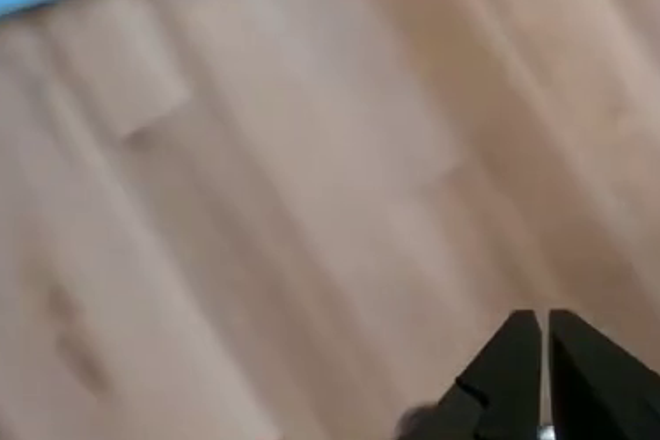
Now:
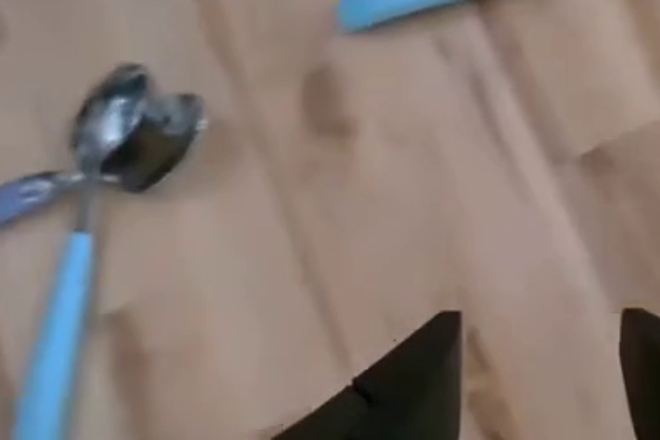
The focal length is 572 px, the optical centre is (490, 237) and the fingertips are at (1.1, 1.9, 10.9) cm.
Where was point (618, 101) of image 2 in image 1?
[151, 90]
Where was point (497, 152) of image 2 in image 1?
[56, 141]
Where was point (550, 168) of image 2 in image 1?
[103, 149]
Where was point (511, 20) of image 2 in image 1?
[57, 29]
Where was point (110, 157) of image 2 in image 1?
out of view
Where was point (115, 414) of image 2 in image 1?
out of view
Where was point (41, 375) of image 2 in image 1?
out of view
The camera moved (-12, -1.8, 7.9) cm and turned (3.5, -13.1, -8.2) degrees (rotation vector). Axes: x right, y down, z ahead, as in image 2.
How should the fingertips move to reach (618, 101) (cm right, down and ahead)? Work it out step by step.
Match in image 1: (151, 90)
Lens distortion: small
Corrected for the turn = (151, 90) rotated by (-3.5, 13.1, 8.2) degrees = (331, 106)
Parallax in x = 331 − 618 = -287 px
Pixels from centre = 331 − 490 = -159 px
Depth = (focal length × move right − pixels from centre × move ahead) ÷ parallax = (572 × (-12) − (-159) × 7.9) ÷ (-287) = (-6864 − (-1256.1)) ÷ (-287) = -5607.9 ÷ (-287) = 19.5 cm
Right of the camera = (x − centre x) × depth ÷ focal length = (618 − 490) × 19.5 ÷ 572 = 4.4 cm
Down from the camera = (y − centre y) × depth ÷ focal length = (101 − 237) × 19.5 ÷ 572 = -4.6 cm
Offset = (right, down, depth) − fingertips = (4.4, -4.6, 19.5) − (1.1, 1.9, 10.9) = (3.3, -6.5, 8.6) cm
Is that point where the fingertips would close? no
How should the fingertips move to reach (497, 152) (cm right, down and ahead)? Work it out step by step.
Match in image 1: (56, 141)
Lens distortion: small
Corrected for the turn = (56, 141) rotated by (-3.5, 13.1, 8.2) degrees = (250, 142)
Parallax in x = 250 − 497 = -247 px
Pixels from centre = 250 − 490 = -240 px
Depth = (focal length × move right − pixels from centre × move ahead) ÷ parallax = (572 × (-12) − (-240) × 7.9) ÷ (-247) = (-6864 − (-1896)) ÷ (-247) = -4968 ÷ (-247) = 20.1 cm
Right of the camera = (x − centre x) × depth ÷ focal length = (497 − 490) × 20.1 ÷ 572 = 0.2 cm
Down from the camera = (y − centre y) × depth ÷ focal length = (152 − 237) × 20.1 ÷ 572 = -3.0 cm
Offset = (right, down, depth) − fingertips = (0.2, -3.0, 20.1) − (1.1, 1.9, 10.9) = (-0.9, -4.9, 9.2) cm
Is that point where the fingertips would close? no
